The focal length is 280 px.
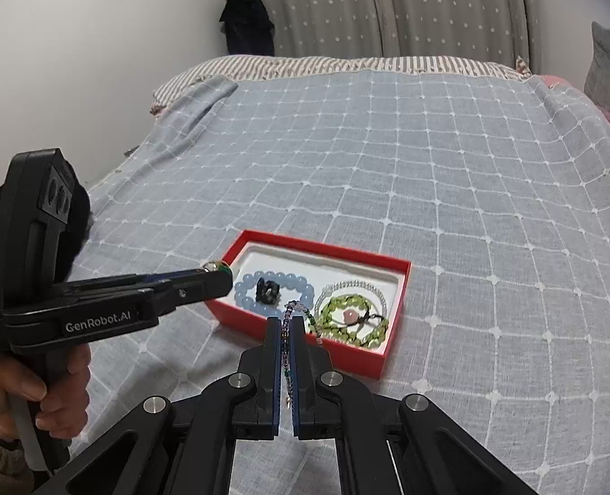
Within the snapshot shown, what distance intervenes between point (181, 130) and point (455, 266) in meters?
0.88

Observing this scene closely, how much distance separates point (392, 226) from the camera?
35.7 cm

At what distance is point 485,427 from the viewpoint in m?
0.15

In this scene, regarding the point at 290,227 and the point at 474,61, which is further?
the point at 474,61

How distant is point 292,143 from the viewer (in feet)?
2.08

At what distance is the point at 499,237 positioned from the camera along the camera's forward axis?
31.1cm

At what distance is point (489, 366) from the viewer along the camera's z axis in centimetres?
19.4

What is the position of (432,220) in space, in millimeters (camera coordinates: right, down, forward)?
(180, -38, 357)

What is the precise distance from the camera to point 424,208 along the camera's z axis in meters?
0.38

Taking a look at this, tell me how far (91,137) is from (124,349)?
1.66m

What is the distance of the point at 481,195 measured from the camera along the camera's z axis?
1.276ft

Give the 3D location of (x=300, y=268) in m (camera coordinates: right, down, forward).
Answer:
(-0.005, 0.021, 0.276)

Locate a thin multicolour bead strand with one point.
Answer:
(294, 311)

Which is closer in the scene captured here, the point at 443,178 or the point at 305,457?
the point at 305,457

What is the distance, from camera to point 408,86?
648mm

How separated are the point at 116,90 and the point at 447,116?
6.150 ft

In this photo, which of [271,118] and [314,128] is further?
[271,118]

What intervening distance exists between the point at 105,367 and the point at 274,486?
0.24m
